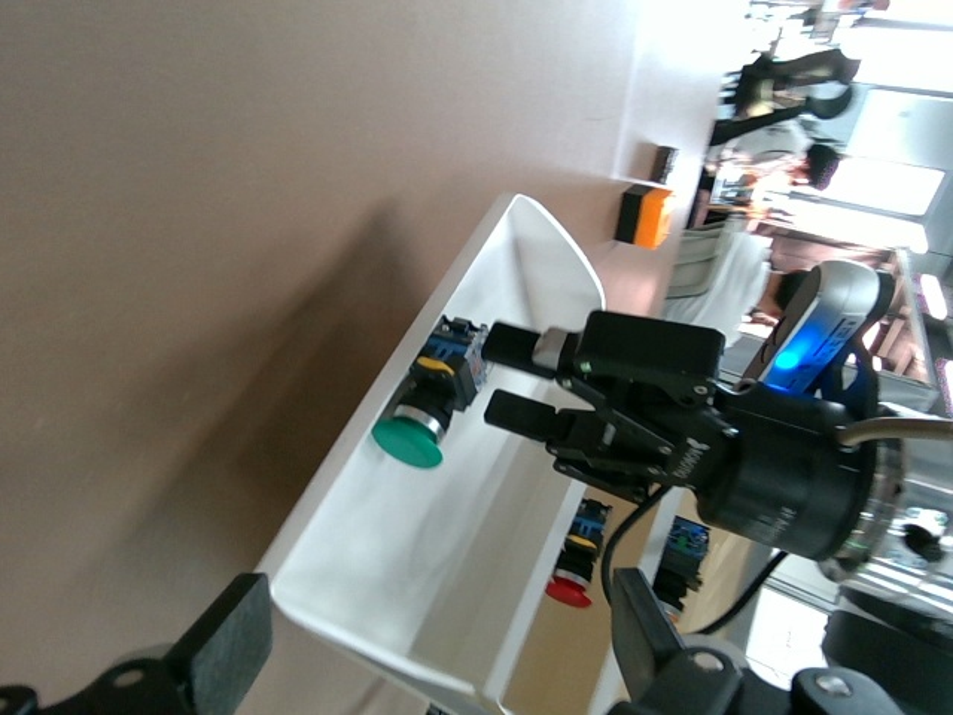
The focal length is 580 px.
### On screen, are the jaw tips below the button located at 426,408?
Yes

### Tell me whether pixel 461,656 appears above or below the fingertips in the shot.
Below

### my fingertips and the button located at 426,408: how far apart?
Around 0.135 meters

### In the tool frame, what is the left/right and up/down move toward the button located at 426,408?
Left by 0.017 meters, then up by 0.028 meters

